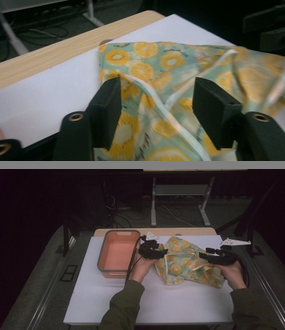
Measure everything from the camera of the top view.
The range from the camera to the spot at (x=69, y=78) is 28.1 cm.
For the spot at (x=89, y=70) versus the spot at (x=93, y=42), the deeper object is the spot at (x=93, y=42).
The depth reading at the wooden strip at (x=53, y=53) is 35.8 cm.
